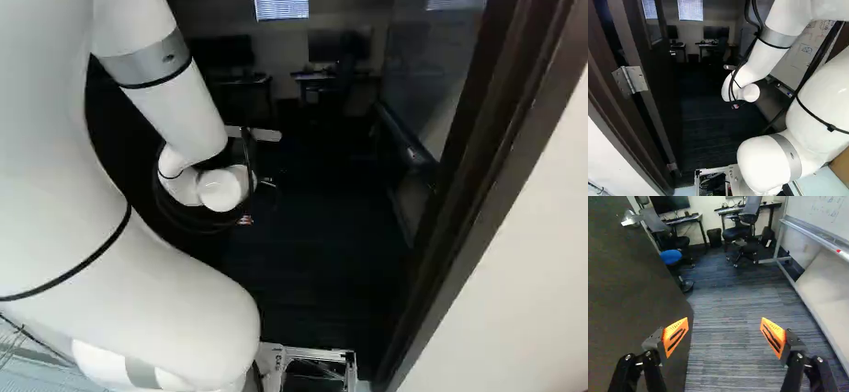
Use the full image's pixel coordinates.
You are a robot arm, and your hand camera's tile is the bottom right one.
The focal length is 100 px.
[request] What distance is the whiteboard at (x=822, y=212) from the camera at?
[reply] 71.0 centimeters
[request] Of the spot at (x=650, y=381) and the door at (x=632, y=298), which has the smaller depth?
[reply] The spot at (x=650, y=381)
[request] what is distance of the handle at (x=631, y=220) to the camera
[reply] 48.6 centimeters
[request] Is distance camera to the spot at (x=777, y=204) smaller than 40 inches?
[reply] No
